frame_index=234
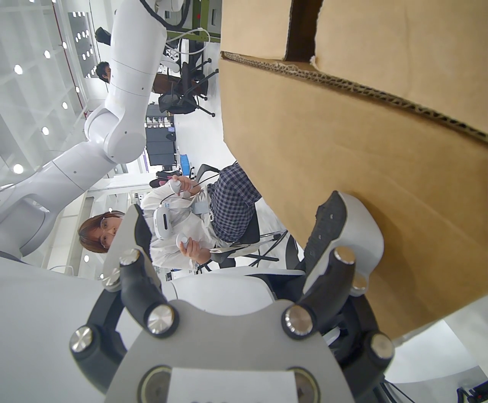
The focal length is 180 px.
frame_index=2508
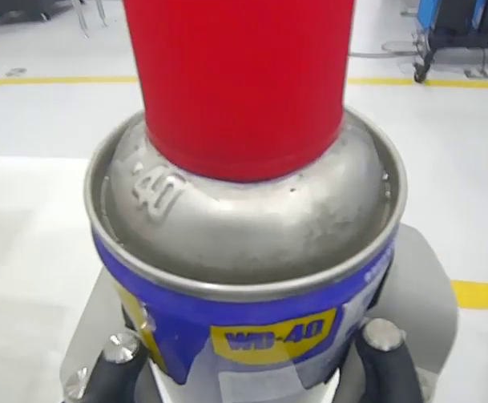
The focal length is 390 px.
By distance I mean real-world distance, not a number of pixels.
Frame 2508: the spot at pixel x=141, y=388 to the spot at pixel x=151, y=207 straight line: 4.5 cm
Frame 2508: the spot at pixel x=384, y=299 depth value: 9.2 cm
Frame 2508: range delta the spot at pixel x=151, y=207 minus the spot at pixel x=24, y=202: -38.7 cm
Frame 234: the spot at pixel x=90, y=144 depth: 38.6 cm
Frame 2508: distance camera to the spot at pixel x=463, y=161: 155.7 cm
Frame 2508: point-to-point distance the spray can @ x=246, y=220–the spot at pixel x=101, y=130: 221.3 cm
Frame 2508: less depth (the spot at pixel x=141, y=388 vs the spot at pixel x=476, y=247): The spot at pixel x=141, y=388
